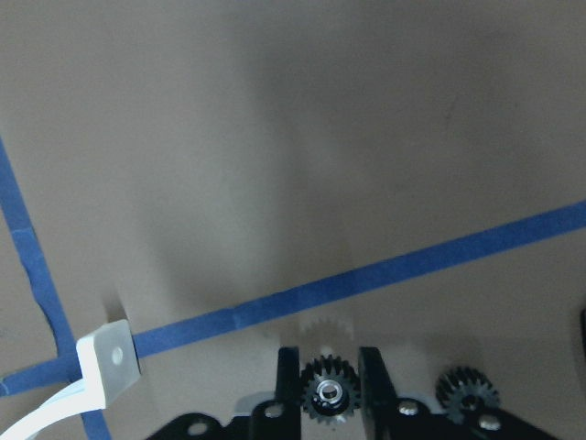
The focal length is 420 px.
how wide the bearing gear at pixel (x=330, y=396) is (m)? 0.018 meters
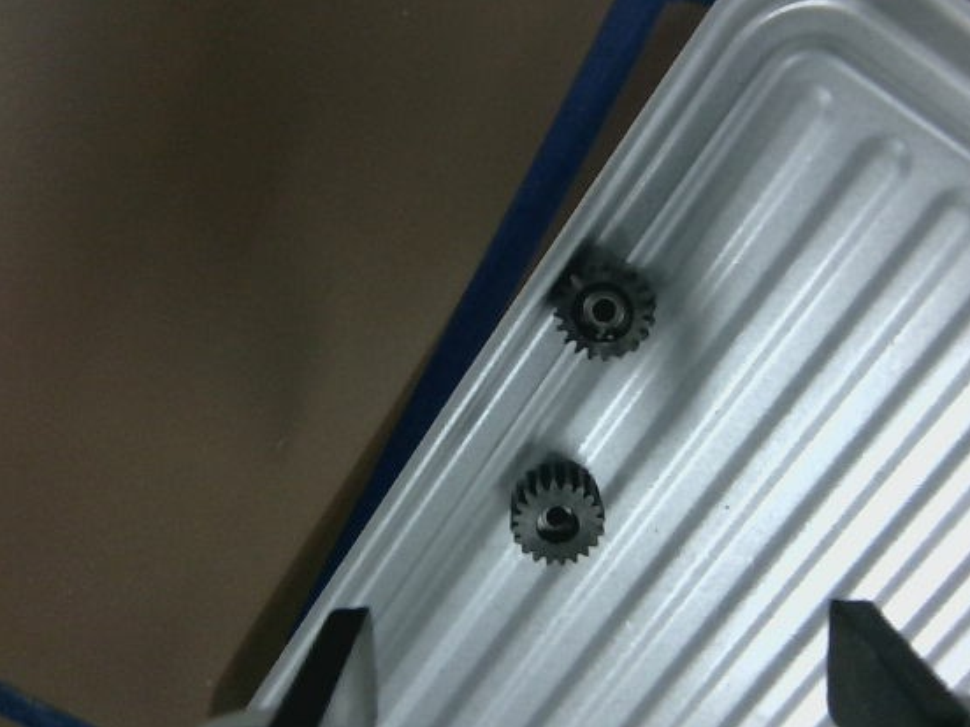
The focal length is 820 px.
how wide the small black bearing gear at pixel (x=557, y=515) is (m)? 0.021 meters
